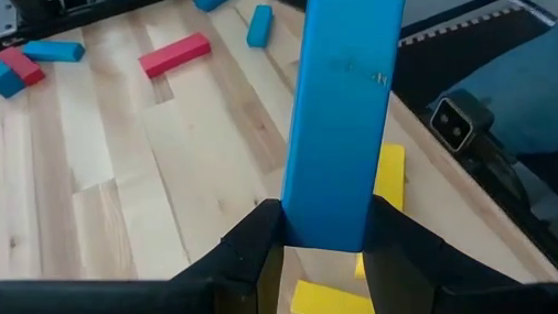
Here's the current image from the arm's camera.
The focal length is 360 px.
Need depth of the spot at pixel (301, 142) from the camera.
95 mm
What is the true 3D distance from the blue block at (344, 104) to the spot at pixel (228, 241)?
46 mm
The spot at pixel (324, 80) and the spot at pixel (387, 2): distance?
25 mm
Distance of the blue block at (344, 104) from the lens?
93 mm
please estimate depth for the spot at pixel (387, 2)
90 mm
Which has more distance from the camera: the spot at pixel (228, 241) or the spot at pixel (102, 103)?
the spot at pixel (102, 103)
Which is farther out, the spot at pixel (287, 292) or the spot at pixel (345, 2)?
the spot at pixel (287, 292)
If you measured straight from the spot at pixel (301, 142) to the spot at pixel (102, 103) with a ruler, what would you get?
412 mm
